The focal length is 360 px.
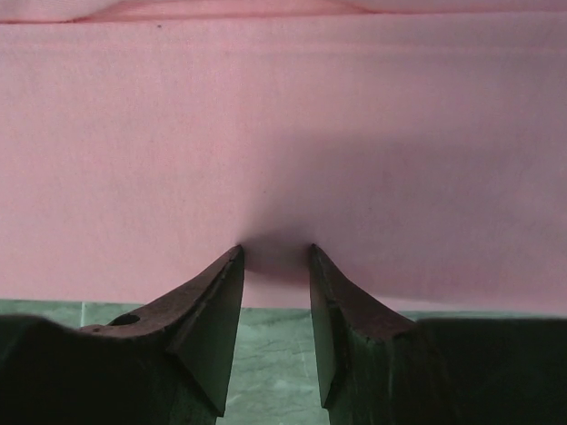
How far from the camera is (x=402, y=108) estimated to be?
11.7 cm

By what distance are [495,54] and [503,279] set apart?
0.090 metres

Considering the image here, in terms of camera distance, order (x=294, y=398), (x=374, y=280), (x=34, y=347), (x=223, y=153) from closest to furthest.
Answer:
(x=34, y=347) → (x=223, y=153) → (x=374, y=280) → (x=294, y=398)

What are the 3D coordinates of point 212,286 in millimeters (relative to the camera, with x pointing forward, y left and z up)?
(100, 20, -21)

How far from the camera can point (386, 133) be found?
0.398 feet

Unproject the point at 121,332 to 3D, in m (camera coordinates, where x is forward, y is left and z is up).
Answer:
(0.063, 0.029, -0.021)

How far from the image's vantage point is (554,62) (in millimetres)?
106

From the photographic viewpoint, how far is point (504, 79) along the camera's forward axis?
4.30 inches

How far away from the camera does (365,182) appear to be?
0.131 meters

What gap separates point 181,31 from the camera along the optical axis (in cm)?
11.0

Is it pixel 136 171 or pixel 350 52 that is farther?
pixel 136 171

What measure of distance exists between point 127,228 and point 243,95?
0.075m

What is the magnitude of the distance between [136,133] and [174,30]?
0.038m

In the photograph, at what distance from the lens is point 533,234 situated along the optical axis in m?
0.135

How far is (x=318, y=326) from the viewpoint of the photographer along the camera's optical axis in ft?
0.359

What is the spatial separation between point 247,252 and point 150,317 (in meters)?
0.074

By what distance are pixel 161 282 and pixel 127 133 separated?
0.069 m

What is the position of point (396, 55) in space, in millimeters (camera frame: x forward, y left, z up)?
(109, -35, 48)

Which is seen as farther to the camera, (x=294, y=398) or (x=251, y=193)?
(x=294, y=398)

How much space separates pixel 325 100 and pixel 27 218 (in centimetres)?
13.3

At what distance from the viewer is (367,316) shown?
7.8cm

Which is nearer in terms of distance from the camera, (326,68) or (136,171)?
(326,68)

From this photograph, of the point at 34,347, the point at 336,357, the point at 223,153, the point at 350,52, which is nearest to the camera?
the point at 34,347
